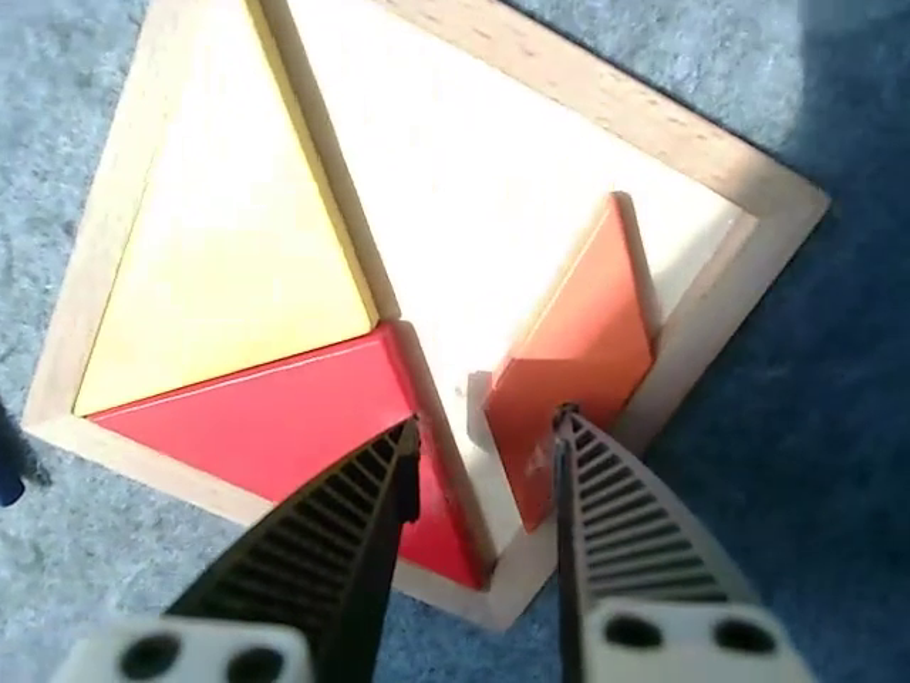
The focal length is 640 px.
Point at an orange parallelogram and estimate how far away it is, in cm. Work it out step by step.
Pixel: (576, 357)
Edges: (527, 330), (629, 397)
Size in pixels = √((629 − 527)² + (397 − 330)²) = 122 px
True size ≈ 2.5 cm
Depth = focal length × true size ÷ size in pixels = 640 × 2.5 ÷ 122 = 13.1 cm
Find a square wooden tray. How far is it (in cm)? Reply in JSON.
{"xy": [775, 214], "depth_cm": 11.6}
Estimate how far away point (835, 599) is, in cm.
15.8
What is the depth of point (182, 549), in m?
0.162
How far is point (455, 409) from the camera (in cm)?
14.1
